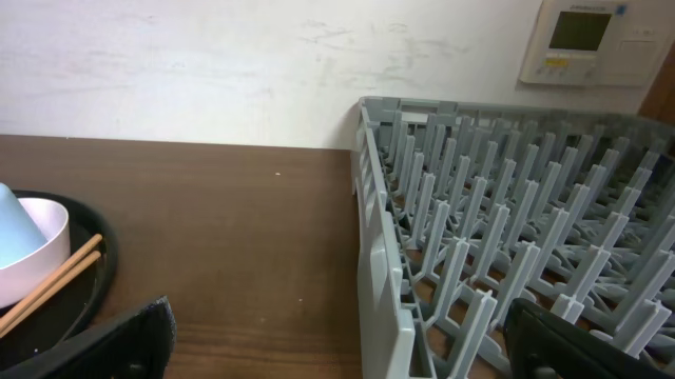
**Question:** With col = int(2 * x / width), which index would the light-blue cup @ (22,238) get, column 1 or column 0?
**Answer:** column 0

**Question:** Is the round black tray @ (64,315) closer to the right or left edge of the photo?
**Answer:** left

